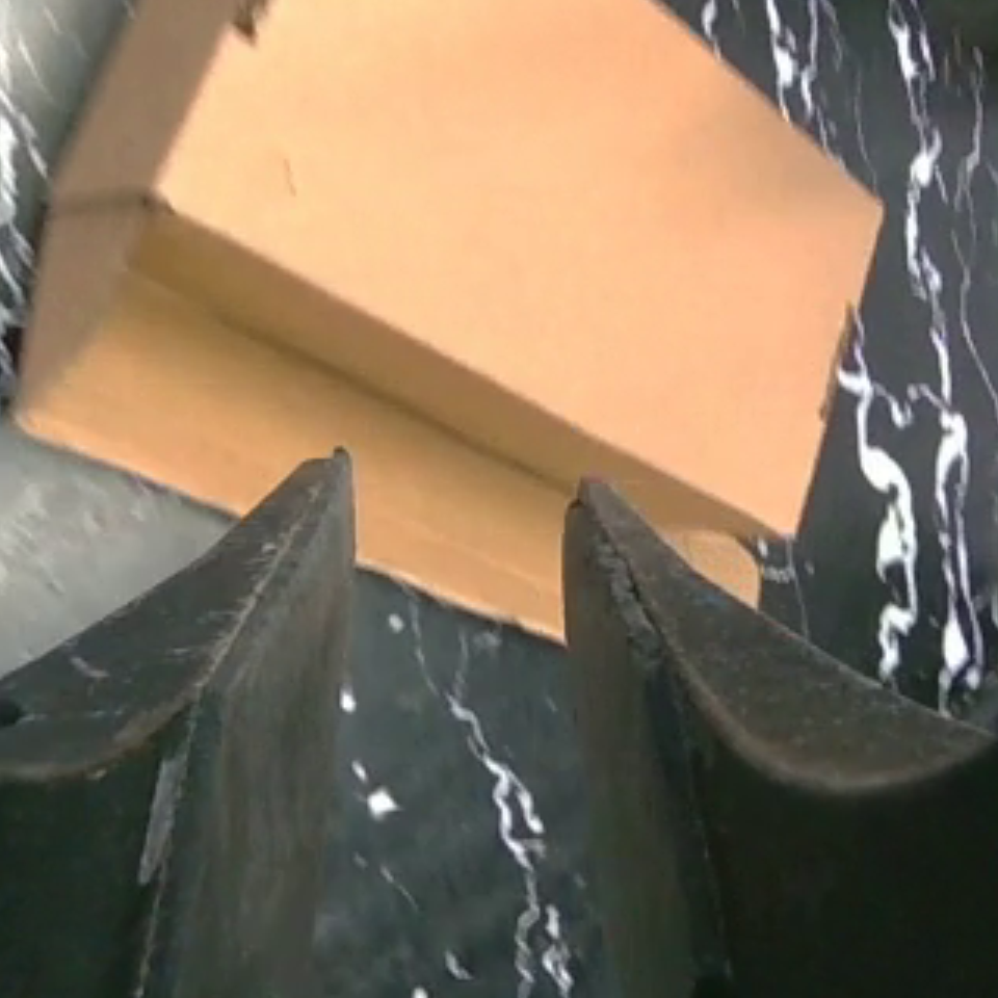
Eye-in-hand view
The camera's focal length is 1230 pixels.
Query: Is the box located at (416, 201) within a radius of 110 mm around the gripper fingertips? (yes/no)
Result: yes
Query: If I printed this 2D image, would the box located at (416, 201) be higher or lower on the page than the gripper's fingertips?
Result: higher
